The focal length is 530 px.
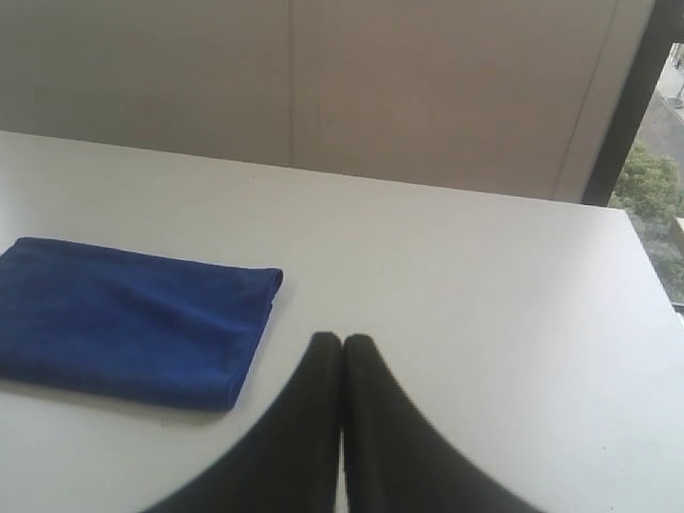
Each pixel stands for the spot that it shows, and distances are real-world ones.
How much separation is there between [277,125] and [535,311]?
68.2 cm

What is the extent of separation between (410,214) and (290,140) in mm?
470

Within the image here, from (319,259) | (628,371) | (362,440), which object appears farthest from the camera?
(319,259)

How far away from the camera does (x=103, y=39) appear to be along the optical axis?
1.008 metres

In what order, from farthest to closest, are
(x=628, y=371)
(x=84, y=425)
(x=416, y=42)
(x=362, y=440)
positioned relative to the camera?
1. (x=416, y=42)
2. (x=628, y=371)
3. (x=84, y=425)
4. (x=362, y=440)

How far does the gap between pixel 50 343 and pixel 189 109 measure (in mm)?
702

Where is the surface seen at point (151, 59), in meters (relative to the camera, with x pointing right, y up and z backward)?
(-0.364, 0.337, -1.016)

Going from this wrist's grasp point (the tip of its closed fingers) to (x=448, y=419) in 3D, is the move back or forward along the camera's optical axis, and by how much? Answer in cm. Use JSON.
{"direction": "forward", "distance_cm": 30.5}

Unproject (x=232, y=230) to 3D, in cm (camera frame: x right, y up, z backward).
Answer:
(-13.0, 0.6, -63.0)

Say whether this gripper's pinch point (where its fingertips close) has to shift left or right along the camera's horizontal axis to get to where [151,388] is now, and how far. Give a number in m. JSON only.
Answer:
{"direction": "left", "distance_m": 0.151}

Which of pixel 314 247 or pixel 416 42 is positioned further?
pixel 416 42

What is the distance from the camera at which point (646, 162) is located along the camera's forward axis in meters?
2.531

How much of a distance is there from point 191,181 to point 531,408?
50.8cm

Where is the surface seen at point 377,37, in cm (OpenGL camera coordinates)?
(6.5, 34.9, -93.5)

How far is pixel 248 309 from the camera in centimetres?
50.2

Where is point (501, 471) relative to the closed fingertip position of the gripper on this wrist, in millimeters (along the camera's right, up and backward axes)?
(119, -142, -271)

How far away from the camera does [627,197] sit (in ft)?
7.493

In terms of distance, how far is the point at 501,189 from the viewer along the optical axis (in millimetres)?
1091

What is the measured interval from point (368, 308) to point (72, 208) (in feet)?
1.285

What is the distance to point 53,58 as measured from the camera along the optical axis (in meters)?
1.044

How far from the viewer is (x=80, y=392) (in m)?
0.431

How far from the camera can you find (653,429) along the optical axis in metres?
0.428

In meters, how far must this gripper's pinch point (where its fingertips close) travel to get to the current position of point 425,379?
0.357

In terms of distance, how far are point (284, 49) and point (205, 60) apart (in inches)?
6.18

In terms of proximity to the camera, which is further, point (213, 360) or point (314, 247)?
point (314, 247)

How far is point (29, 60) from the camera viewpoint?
1052 millimetres
